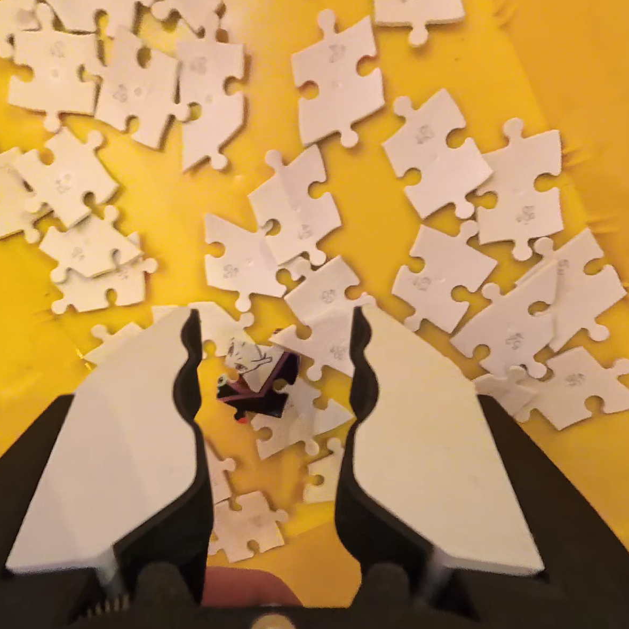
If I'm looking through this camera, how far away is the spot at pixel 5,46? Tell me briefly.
14.4 centimetres, roughly.
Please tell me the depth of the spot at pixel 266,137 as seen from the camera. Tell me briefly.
I'd estimate 14.9 centimetres.
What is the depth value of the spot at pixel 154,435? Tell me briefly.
The camera is 7.7 centimetres from the spot at pixel 154,435.
